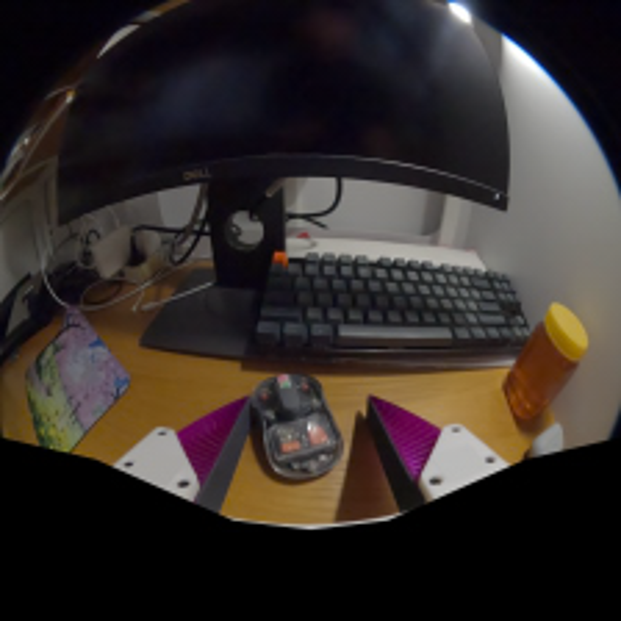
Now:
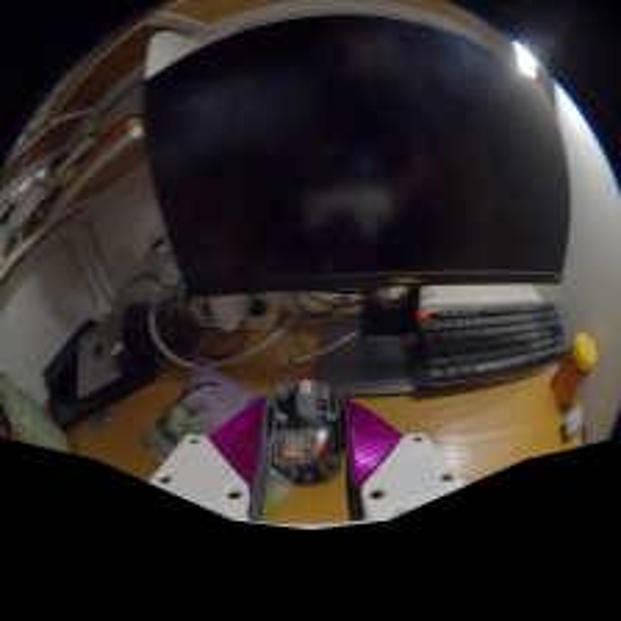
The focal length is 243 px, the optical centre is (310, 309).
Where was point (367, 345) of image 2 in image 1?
[216, 295]
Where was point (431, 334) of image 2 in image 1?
[278, 278]
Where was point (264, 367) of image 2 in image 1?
[118, 314]
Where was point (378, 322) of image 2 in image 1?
[232, 270]
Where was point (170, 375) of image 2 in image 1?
[58, 319]
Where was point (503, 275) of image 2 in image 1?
[369, 168]
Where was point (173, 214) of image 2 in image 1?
[63, 154]
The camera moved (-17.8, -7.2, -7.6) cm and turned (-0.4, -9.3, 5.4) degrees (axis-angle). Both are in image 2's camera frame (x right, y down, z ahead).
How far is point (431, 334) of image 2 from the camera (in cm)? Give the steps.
In image 1: (278, 278)
Lens distortion: too large to triangulate
Depth ≈ 33.9 cm
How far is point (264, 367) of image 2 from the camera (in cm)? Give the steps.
In image 1: (118, 314)
Lens distortion: too large to triangulate
Depth ≈ 42.7 cm
